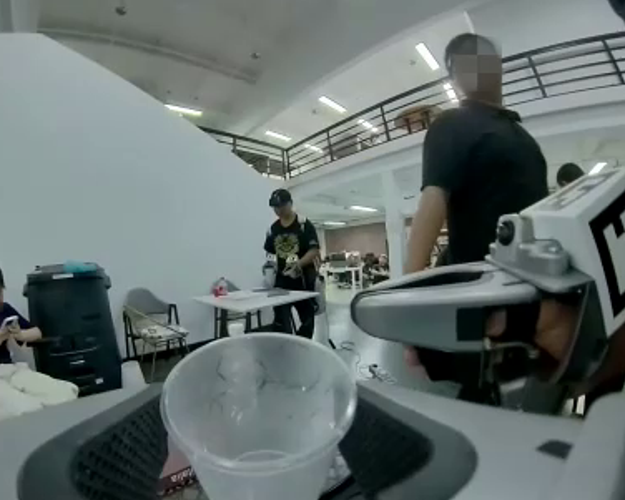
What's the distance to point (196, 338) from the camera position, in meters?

2.49 meters

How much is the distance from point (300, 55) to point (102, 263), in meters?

6.14 meters

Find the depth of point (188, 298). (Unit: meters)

2.48 meters

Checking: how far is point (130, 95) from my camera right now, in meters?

2.04 meters

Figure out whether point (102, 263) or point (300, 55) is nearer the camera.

Point (102, 263)

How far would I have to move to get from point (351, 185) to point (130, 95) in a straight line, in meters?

4.23 meters

